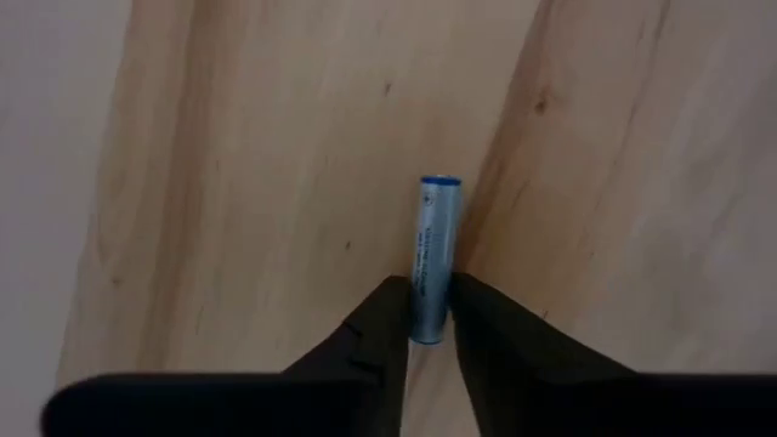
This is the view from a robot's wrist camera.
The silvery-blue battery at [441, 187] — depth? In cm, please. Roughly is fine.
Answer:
9 cm
